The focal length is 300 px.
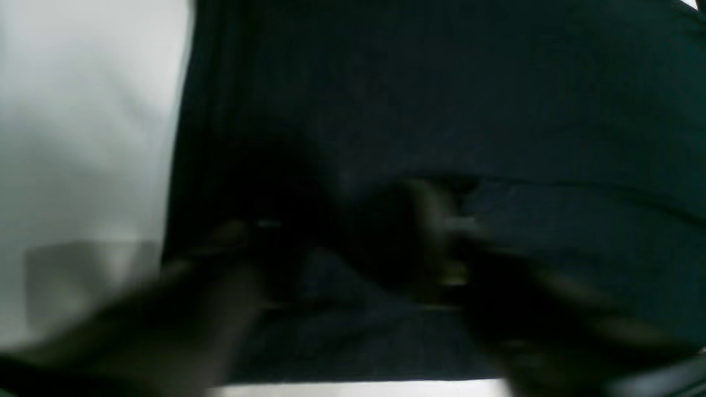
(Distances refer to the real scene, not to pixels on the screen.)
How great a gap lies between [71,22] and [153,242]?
0.098 m

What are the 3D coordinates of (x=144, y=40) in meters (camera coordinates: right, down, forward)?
(-0.097, -0.073, 0.134)

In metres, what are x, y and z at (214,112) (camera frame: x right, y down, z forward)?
(-0.061, -0.038, 0.126)

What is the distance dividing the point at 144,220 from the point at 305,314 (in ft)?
0.281

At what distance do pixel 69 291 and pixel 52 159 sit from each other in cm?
5.8

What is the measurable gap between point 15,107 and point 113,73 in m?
0.039

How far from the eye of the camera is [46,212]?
0.417 feet

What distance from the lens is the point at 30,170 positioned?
125 mm

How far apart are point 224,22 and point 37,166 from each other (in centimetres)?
10.5

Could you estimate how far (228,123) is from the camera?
127mm

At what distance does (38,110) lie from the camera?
123 mm

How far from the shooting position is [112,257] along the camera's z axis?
132 mm

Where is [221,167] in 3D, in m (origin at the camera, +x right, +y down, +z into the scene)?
(-0.058, -0.014, 0.126)

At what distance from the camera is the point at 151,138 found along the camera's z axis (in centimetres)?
13.8

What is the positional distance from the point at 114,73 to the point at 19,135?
4.6 centimetres

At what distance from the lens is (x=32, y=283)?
0.408 ft

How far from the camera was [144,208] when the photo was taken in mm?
137

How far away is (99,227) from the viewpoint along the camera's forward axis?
13.2 centimetres
